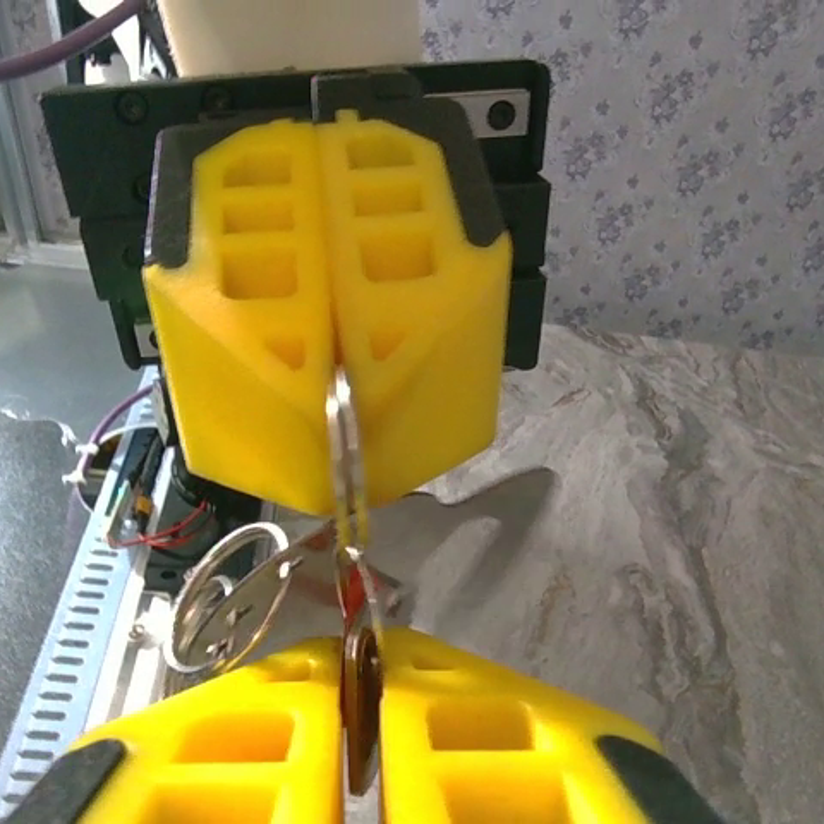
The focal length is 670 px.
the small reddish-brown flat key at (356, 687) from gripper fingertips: 11 mm.
